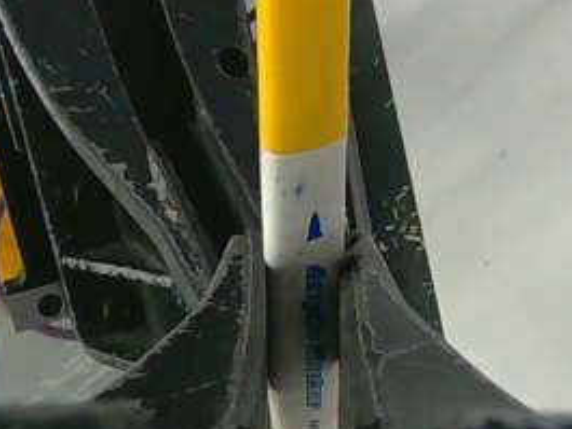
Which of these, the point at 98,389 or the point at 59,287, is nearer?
the point at 59,287

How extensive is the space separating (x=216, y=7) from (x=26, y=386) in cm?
61.1

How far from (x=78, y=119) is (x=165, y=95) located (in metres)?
0.024

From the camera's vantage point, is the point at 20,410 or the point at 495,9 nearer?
the point at 20,410

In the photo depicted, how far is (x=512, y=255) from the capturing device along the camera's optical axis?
0.399 m

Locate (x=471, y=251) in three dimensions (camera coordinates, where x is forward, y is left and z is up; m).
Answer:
(0.418, -0.092, -0.018)

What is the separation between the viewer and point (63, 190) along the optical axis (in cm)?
20.0

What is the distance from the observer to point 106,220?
0.202m

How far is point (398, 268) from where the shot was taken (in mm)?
473

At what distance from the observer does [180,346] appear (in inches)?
3.76

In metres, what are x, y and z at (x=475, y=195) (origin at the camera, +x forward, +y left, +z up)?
(0.431, -0.098, 0.010)

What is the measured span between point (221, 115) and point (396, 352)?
9.9 centimetres

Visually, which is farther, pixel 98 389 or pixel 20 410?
pixel 98 389

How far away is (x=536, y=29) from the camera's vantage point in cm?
43.9

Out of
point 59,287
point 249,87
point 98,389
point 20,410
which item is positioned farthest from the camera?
point 98,389

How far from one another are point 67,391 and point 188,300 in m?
0.555

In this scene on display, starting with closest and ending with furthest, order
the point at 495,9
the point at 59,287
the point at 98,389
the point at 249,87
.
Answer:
the point at 249,87 < the point at 59,287 < the point at 495,9 < the point at 98,389

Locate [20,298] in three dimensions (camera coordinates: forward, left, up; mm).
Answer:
(215, 66, -21)

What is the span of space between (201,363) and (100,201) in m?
0.118

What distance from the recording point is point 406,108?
498mm

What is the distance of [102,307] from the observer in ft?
0.670

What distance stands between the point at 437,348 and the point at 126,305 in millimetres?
122

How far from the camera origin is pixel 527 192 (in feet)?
1.329
